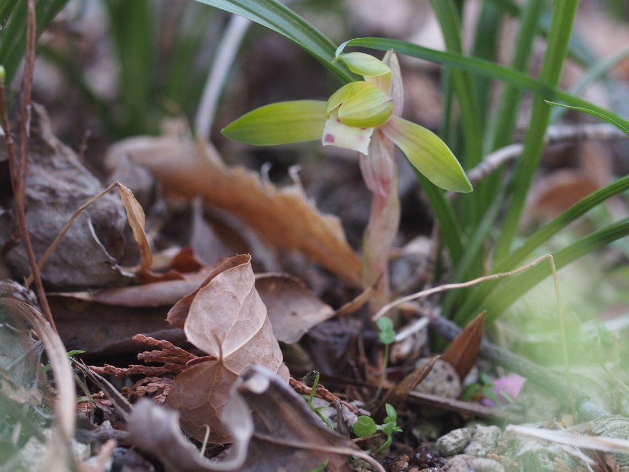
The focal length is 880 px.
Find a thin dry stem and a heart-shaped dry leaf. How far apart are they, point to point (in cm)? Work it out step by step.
Thin dry stem: at (458, 286), depth ≈ 17.6 cm
Heart-shaped dry leaf: at (224, 340), depth ≈ 15.6 cm
Gap in the image plane ≈ 4.6 cm
Depth gap = 17.6 - 15.6 = 2.0 cm
Distance = √(gap in the image plane² + depth gap²) = √(4.6² + 2.0²) = 5.0 cm
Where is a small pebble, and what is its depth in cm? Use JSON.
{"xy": [440, 380], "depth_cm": 18.6}
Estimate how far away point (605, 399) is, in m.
0.180
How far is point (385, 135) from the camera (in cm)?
17.8
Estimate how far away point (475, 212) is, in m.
0.215
